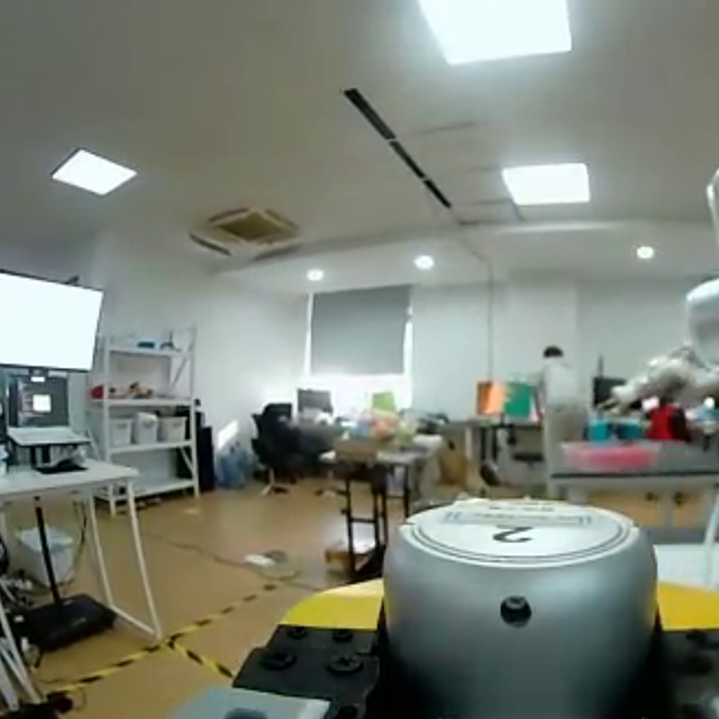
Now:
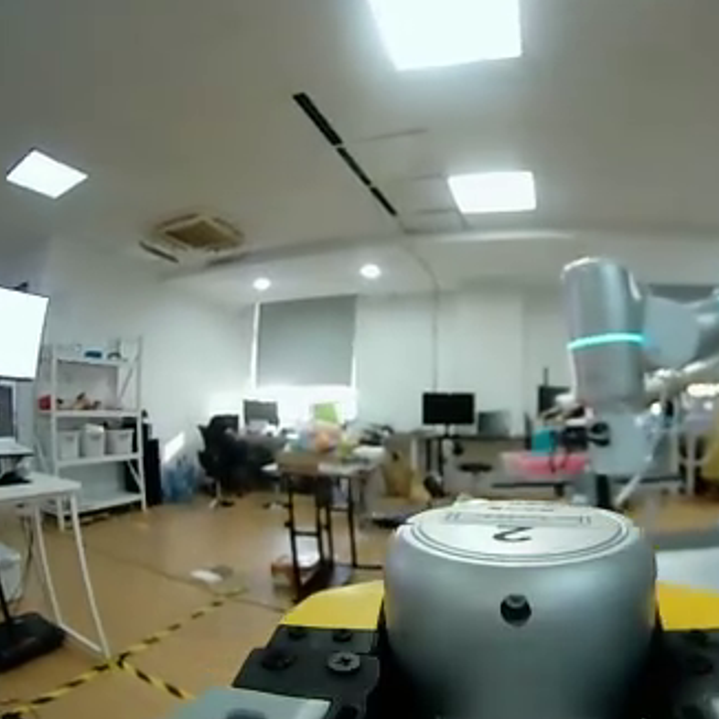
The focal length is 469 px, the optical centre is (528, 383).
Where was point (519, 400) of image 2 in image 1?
[575, 390]
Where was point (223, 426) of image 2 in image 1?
[277, 414]
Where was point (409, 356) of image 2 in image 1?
[464, 346]
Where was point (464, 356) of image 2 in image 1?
[519, 346]
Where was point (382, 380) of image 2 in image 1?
[437, 369]
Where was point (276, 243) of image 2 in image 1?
[329, 235]
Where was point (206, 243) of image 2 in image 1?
[259, 236]
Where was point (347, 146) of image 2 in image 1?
[400, 140]
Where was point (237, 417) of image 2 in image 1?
[290, 406]
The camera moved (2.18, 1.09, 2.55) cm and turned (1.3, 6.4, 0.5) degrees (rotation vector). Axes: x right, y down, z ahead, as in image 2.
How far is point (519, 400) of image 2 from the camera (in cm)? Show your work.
Same point in image 1: (575, 390)
Lens distortion: small
Without the rotation = (575, 390) rotated by (-1.3, -6.4, -0.5) degrees = (523, 400)
Disparity in x = 523 - 519 = 4 px, too small to triangulate
Estimated depth ~ 490.6 cm
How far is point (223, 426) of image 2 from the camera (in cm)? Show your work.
Same point in image 1: (277, 414)
Lens distortion: too large to triangulate
Estimated depth ~ 459.5 cm
